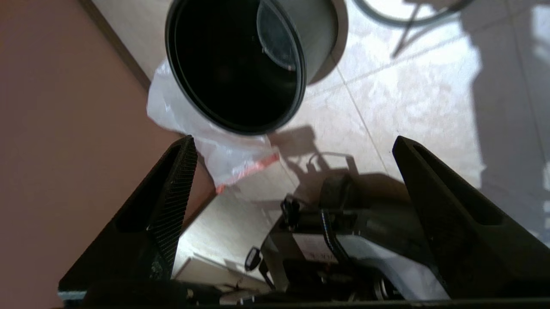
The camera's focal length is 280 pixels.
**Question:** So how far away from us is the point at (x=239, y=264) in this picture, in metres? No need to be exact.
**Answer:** approximately 1.43 metres

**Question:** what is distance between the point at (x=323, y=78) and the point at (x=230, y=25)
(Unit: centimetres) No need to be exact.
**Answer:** approximately 24 centimetres

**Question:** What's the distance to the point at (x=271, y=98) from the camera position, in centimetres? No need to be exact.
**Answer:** approximately 60 centimetres

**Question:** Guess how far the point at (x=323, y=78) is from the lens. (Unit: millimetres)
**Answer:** approximately 666 millimetres

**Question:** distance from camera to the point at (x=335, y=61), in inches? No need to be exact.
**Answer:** approximately 25 inches

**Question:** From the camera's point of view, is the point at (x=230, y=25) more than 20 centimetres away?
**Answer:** yep

